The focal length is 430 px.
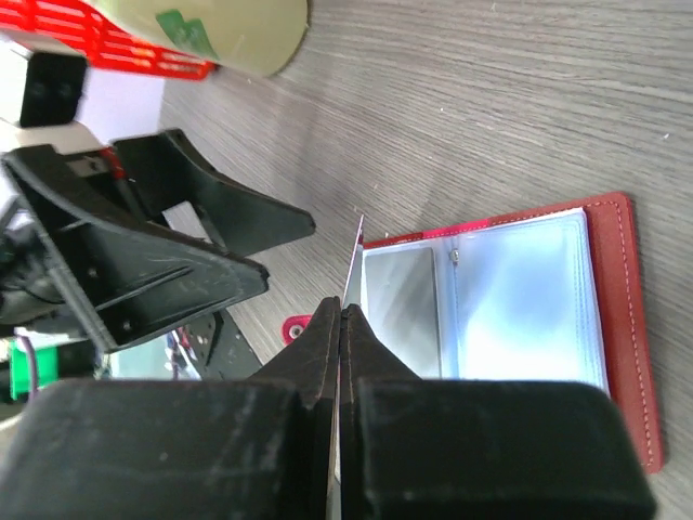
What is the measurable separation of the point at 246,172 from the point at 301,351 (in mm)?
336

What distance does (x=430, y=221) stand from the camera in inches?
9.20

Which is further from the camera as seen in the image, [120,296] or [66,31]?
[66,31]

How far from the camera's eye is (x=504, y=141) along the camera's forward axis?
0.655 ft

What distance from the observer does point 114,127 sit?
0.636 metres

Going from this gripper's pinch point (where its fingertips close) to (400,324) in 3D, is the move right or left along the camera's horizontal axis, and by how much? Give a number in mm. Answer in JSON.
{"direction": "right", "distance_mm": 32}

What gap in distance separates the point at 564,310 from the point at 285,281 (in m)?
0.227

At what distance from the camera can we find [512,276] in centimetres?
18.6

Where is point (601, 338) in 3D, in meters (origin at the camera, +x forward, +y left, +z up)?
(0.159, -0.096, -0.030)

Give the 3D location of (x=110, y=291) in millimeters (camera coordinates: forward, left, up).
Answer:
(203, 114, -16)

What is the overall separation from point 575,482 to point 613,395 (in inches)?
6.20

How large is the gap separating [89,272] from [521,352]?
0.656ft

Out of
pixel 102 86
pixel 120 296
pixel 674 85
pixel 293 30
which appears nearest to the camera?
pixel 674 85

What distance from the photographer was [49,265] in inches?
9.43

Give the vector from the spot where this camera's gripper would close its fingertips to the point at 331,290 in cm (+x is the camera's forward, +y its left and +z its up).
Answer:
(15.1, 0.9, -0.4)

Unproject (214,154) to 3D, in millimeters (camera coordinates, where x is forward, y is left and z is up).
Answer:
(462, 145, 115)

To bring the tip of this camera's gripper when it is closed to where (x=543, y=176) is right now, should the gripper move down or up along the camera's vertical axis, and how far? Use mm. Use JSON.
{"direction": "up", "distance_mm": 55}

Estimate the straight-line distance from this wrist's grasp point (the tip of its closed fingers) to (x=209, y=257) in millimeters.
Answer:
77

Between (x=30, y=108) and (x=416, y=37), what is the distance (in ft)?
0.689

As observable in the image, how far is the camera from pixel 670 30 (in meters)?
0.150

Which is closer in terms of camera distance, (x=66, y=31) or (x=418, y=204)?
(x=418, y=204)

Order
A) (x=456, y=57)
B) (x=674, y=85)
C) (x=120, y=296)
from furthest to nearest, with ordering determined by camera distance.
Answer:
(x=456, y=57), (x=120, y=296), (x=674, y=85)

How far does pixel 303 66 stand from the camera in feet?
1.079

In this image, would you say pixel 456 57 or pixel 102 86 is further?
pixel 102 86

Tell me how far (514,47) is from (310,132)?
166 mm

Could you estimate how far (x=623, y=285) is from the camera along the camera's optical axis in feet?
0.508

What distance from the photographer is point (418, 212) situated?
0.240 m
